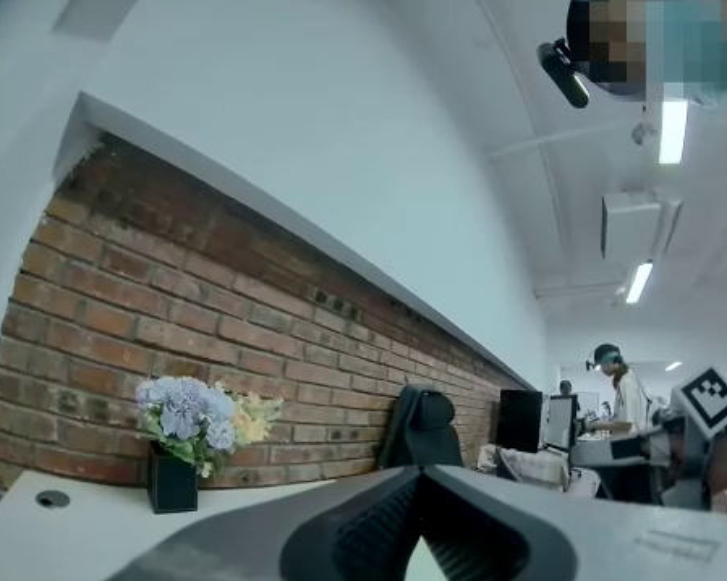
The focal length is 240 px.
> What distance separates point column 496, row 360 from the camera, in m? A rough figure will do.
1.47 m.
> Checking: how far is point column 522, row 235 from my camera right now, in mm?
2429 mm.
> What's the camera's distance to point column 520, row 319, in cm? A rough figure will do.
200 cm.
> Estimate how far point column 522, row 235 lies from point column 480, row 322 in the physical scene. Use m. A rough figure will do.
1.84 m.
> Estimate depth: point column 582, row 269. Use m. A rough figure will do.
2.56 m.
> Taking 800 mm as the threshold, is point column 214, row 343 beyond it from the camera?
No.
